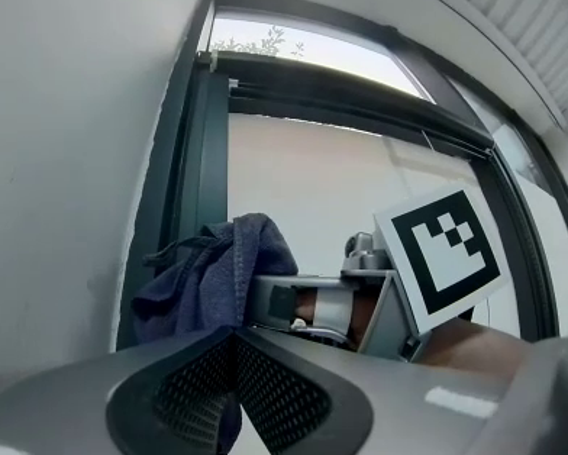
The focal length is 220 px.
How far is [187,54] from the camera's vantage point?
0.317m

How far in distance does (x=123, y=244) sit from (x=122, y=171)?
0.068 metres

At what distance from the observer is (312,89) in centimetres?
38.1

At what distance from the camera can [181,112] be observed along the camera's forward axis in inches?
9.84

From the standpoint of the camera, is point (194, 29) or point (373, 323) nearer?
point (373, 323)

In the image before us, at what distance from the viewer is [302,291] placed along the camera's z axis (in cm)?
13.0

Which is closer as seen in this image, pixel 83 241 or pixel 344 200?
pixel 83 241

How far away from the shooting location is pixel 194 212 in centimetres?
21.2

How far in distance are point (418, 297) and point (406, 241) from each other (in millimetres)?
28

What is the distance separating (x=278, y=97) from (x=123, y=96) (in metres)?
0.288

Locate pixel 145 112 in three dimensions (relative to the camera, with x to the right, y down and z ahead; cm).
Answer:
(-15.3, -13.6, 20.1)

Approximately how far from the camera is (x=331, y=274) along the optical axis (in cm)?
33.0

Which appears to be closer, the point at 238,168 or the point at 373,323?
the point at 373,323

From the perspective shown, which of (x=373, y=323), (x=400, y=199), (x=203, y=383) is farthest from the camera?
(x=400, y=199)

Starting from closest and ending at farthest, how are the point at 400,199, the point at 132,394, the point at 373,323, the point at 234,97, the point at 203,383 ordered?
the point at 132,394 < the point at 203,383 < the point at 373,323 < the point at 234,97 < the point at 400,199

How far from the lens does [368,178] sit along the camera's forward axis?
0.440 metres

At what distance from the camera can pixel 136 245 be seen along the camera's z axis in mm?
170

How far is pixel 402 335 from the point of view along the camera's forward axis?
102mm

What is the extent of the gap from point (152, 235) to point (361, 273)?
173mm

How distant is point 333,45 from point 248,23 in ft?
1.475

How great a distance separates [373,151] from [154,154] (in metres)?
0.449

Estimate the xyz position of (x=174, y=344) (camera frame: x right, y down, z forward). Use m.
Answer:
(-0.044, 0.050, 0.078)

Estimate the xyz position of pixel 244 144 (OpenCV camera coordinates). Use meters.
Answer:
(-0.068, -0.153, 0.381)
